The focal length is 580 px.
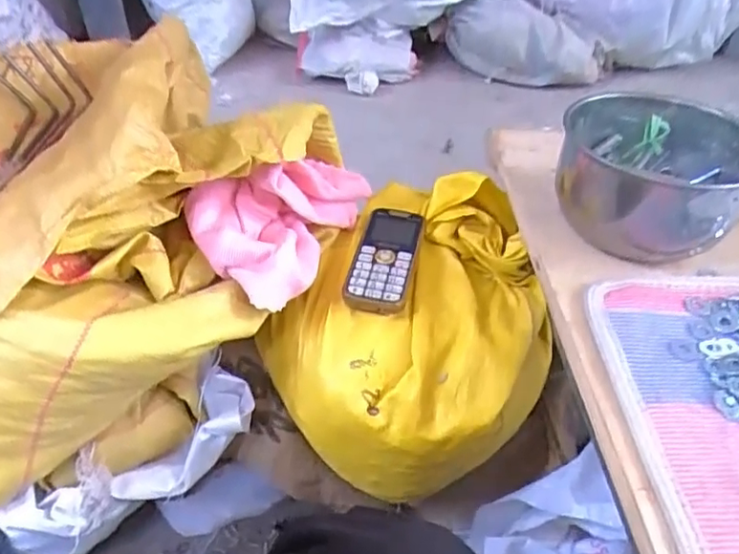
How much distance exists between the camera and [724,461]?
0.347 metres

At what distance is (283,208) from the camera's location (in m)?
0.576

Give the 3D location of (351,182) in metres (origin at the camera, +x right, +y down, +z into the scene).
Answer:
(-0.019, -0.097, 0.602)

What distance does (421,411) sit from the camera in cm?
48.8

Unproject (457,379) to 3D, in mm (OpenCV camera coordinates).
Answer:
(76, 88, 499)

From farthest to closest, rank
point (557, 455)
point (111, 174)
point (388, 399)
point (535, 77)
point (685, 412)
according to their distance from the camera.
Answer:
1. point (535, 77)
2. point (557, 455)
3. point (388, 399)
4. point (111, 174)
5. point (685, 412)

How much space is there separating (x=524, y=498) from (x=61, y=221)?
450mm

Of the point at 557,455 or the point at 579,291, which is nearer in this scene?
the point at 579,291

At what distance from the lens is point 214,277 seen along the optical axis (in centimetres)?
52.7

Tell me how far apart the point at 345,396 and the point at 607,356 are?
0.702 feet

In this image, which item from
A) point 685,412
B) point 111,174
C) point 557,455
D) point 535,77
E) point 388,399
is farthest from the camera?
point 535,77

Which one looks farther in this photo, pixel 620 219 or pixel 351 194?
pixel 351 194

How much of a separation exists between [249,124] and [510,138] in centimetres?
29.7

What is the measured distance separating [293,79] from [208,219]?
130.8 centimetres

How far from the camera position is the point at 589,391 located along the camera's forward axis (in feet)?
1.292

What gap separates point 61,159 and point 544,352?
450 mm

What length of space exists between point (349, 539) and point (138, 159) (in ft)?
1.032

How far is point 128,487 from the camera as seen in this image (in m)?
0.553

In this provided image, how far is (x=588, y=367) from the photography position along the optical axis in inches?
15.85

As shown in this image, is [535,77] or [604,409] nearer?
[604,409]

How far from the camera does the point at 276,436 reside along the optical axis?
1.867ft

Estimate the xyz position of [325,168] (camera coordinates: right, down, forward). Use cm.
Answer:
(-4.5, -11.1, 59.9)

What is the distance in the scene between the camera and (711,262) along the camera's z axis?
50.3 centimetres
